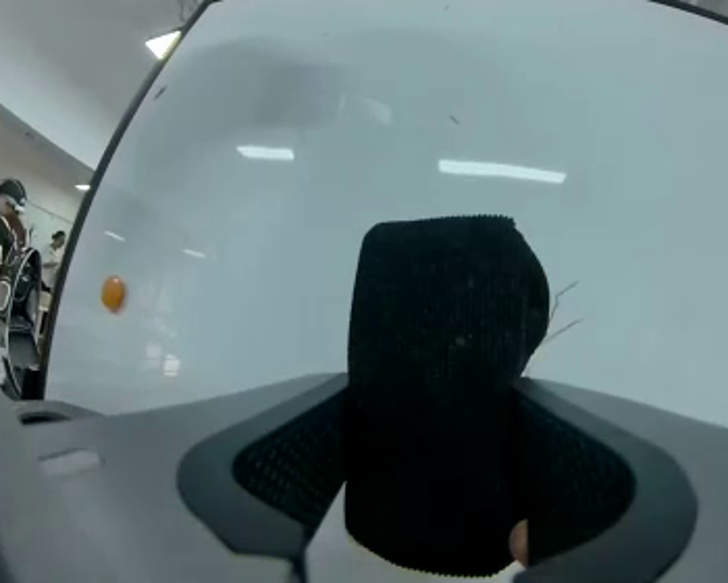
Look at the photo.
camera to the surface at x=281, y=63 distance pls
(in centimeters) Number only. 28.7
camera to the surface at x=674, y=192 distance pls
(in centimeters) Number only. 16.5
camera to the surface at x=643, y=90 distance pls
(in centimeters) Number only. 18.0
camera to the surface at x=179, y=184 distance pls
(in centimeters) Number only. 28.6
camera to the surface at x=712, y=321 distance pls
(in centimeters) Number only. 14.7
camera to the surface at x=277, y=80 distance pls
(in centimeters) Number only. 28.2
